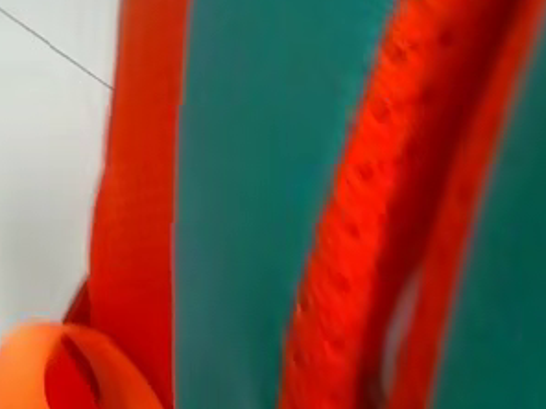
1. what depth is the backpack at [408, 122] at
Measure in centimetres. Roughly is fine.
It's roughly 6 centimetres from the lens.
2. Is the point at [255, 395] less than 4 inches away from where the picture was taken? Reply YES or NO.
YES.
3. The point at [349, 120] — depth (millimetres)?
Depth: 62 millimetres.
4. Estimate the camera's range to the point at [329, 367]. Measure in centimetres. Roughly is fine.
Depth: 6 centimetres.
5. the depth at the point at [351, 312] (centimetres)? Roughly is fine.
I'd estimate 6 centimetres.
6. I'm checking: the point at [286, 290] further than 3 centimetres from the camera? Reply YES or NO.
YES.
